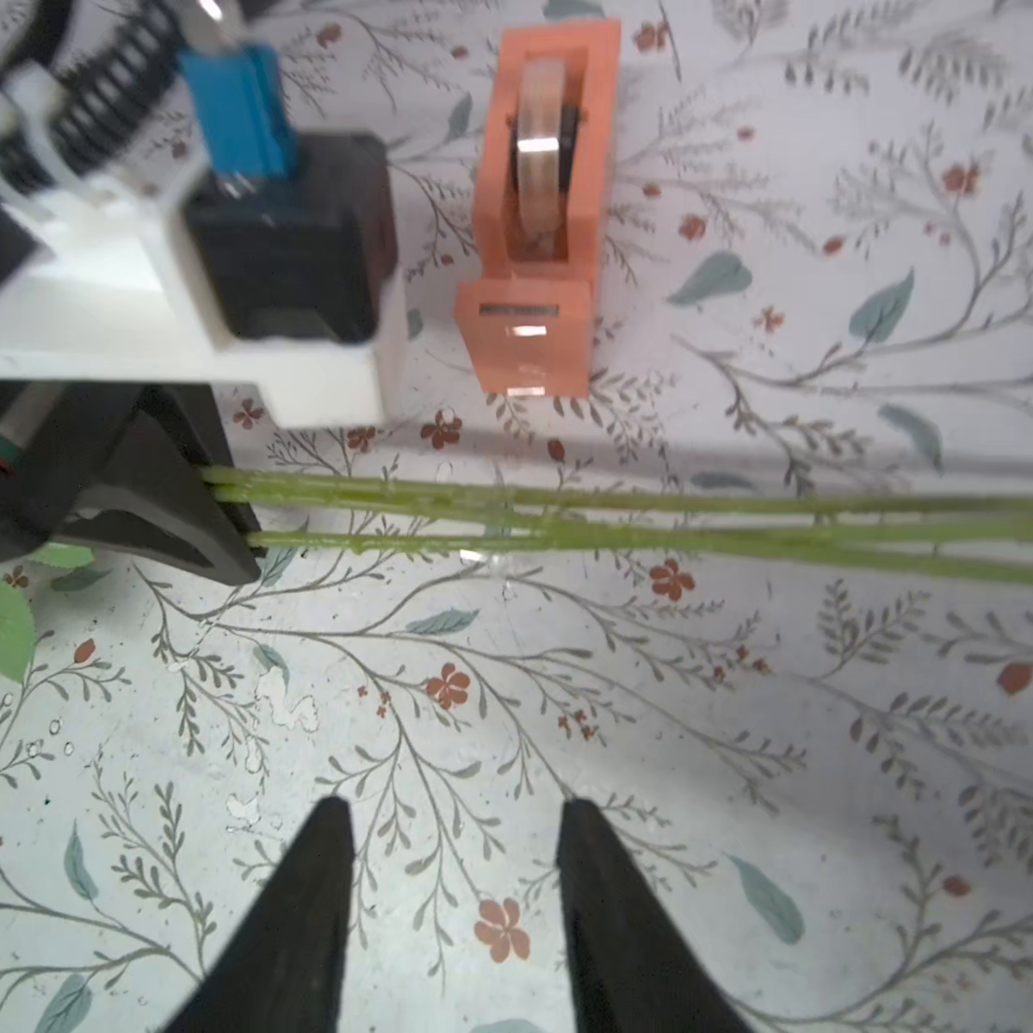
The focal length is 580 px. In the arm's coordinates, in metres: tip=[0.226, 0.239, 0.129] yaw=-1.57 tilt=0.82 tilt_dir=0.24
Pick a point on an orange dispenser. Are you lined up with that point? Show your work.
Orange dispenser: at (538, 224)
Where the gripper would land if it went straight down: (542, 773)
Gap right in the picture: about 0.011 m
Gap up in the picture: about 0.173 m
Picture right, in the arm's axes = (cos(yaw), sin(yaw)) = (cos(-1.57), sin(-1.57)) = (0.001, -1.000)
Picture up, in the arm's axes = (-sin(yaw), cos(yaw)) = (1.000, 0.001)
Move = gap right * picture right + gap up * picture up = 0.011 * (0.001, -1.000) + 0.173 * (1.000, 0.001) = (0.173, -0.011) m
New position = tip + move = (0.226, 0.239) + (0.173, -0.011) = (0.399, 0.228) m
Distance to move = sqrt(0.173^2 + (-0.011)^2) = 0.173 m
Lined up (within 0.02 m)? 0.173 >= 0.02, so no
